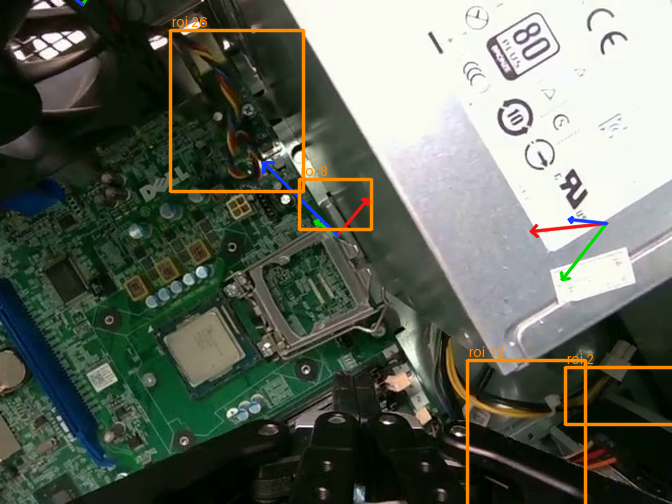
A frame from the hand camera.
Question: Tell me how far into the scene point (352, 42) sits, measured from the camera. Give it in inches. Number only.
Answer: 3.0

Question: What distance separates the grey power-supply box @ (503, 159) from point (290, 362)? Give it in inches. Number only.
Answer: 6.7

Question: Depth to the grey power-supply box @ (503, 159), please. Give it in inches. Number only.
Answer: 3.0

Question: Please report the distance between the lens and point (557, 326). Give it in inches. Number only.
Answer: 3.1

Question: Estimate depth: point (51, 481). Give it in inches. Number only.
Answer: 8.6

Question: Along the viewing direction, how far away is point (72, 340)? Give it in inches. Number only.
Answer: 8.6

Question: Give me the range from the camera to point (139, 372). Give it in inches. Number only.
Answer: 8.6

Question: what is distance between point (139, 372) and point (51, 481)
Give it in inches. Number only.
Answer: 3.0

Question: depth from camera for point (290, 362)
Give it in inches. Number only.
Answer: 8.7

